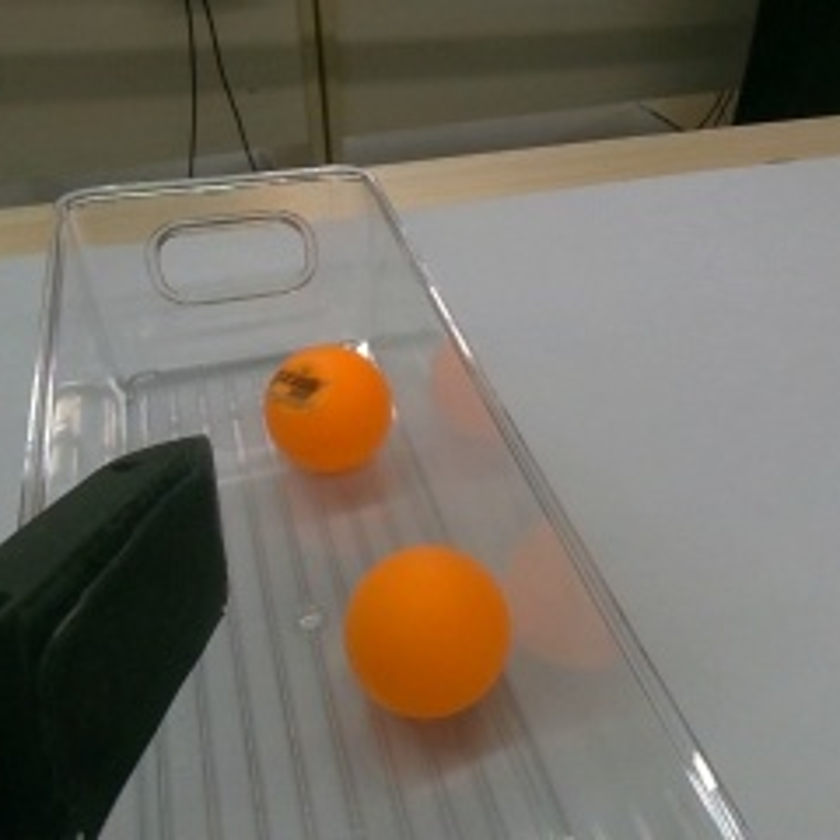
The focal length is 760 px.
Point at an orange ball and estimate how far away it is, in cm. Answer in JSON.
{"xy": [428, 628], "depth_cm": 17.5}
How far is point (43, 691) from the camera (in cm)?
5.9
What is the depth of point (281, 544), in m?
0.234
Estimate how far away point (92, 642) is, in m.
0.065
